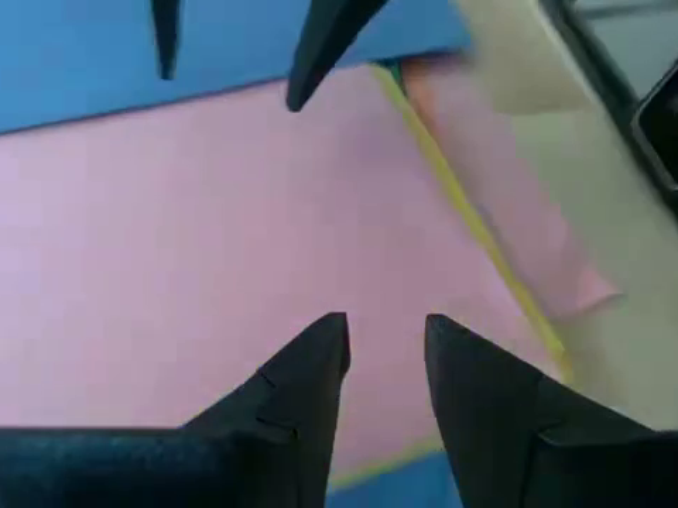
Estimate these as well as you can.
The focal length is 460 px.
- further back: the spot at column 134, row 236 or the spot at column 3, row 113: the spot at column 3, row 113
- the spot at column 458, row 442 range from camera: 3.3 inches
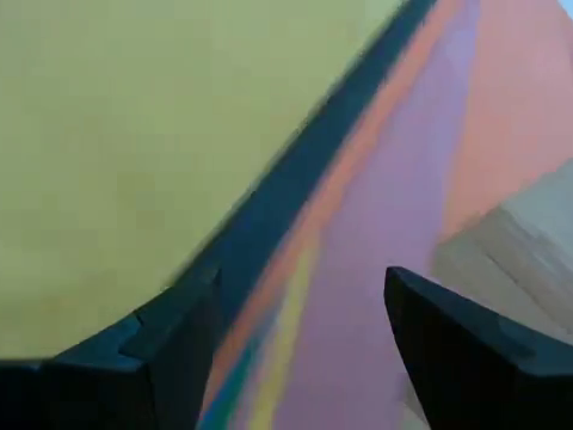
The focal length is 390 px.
- the spot at column 275, row 412 range from camera: 5.2 inches
